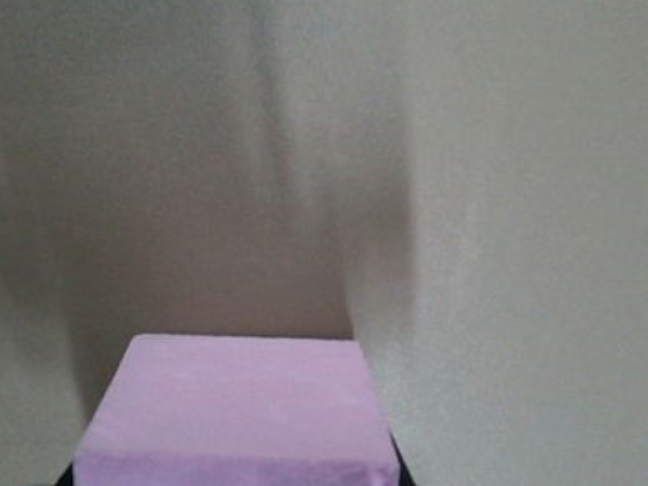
Of the surface at (96, 108) and the surface at (520, 458), the more remote from the camera is the surface at (520, 458).
Of the surface at (613, 397) and the surface at (431, 98), the more remote from the camera is the surface at (613, 397).
The estimated distance from the surface at (613, 397) to the surface at (431, 98) is 4.0 inches.
From where the picture was taken, the surface at (293, 333) is about 7.0 inches away.
